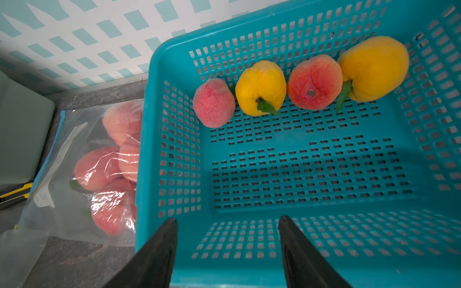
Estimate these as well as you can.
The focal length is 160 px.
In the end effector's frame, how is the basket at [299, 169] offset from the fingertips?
Measured from the fingertips in the tool frame, the basket at [299, 169] lies 10.4 cm to the right, 5.4 cm down and 13.0 cm forward.
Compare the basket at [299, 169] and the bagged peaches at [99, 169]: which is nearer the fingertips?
Between the basket at [299, 169] and the bagged peaches at [99, 169], my fingertips are closest to the basket.
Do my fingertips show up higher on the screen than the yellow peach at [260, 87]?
No.
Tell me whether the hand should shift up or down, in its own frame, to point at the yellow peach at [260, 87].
In gripper coordinates, the vertical direction toward the yellow peach at [260, 87] is up.
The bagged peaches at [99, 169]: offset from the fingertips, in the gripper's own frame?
Using the gripper's own axes, the move from the fingertips to the bagged peaches at [99, 169] is 20.5 cm to the left, 6.7 cm down and 14.6 cm forward.
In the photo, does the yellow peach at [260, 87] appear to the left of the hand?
No.
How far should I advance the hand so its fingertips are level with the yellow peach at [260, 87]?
The approach depth from the fingertips to the yellow peach at [260, 87] is about 16.1 cm.
